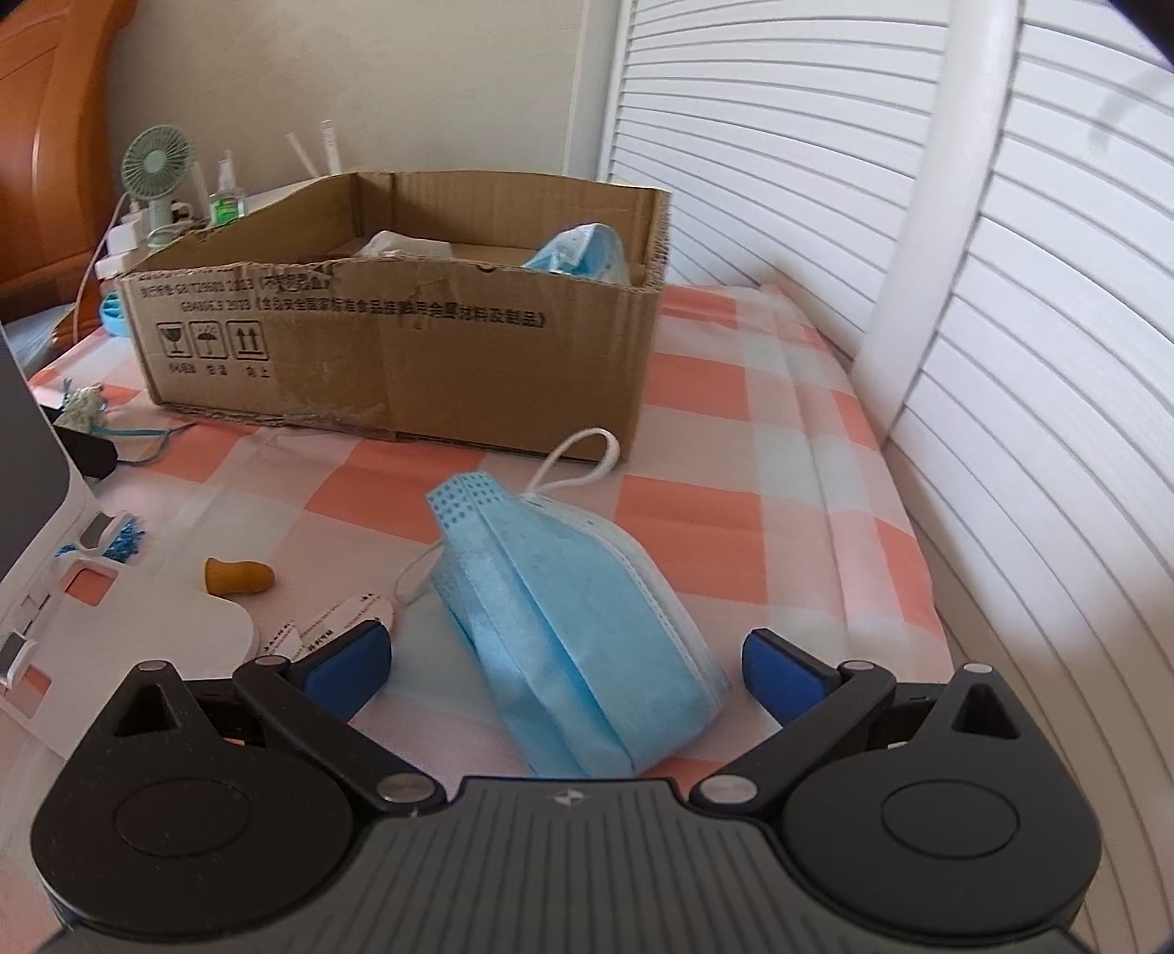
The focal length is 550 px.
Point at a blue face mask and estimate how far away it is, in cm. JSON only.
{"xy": [601, 674], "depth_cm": 11.7}
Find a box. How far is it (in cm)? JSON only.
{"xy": [254, 319], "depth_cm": 18.7}
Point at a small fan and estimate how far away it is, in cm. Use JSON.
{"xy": [156, 160], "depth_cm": 43.8}
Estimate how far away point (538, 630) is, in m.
0.126
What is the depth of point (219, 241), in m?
0.243
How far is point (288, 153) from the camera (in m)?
0.700
